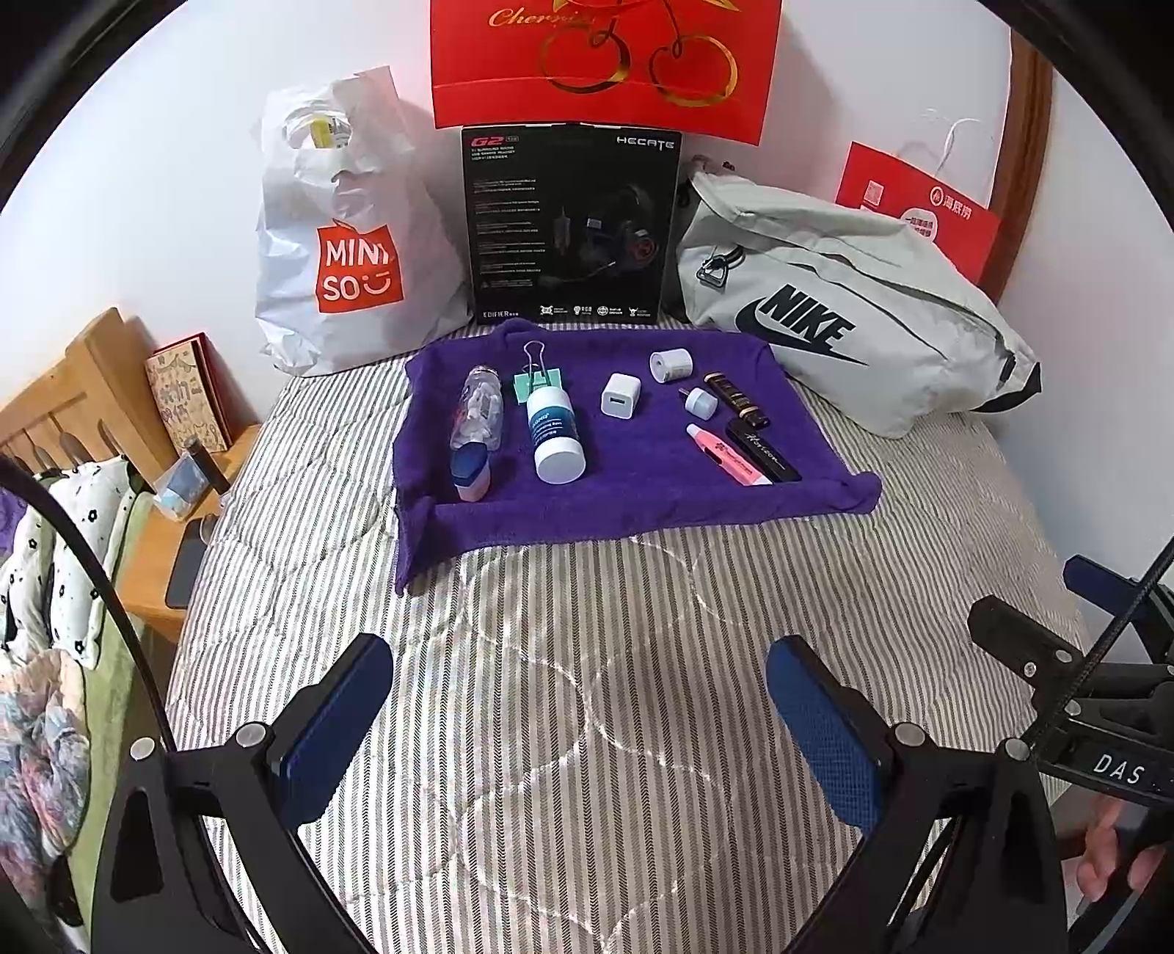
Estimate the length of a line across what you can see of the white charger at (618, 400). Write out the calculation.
Actual size ~ 3.9 cm
Edges: (613, 417), (627, 375)
Size in the image = sqrt((627 - 613)**2 + (417 - 375)**2) = 44 px
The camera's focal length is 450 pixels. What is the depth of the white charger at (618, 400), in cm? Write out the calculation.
Distance from the camera = focal length * actual size / size in the image = 450 * 3.9 / 44 = 39.9 cm
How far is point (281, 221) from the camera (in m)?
0.285
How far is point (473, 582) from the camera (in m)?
0.293
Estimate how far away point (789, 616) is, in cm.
28.0
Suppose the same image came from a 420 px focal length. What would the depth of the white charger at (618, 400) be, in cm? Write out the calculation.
Distance from the camera = focal length * actual size / size in the image = 420 * 3.9 / 44 = 37.2 cm
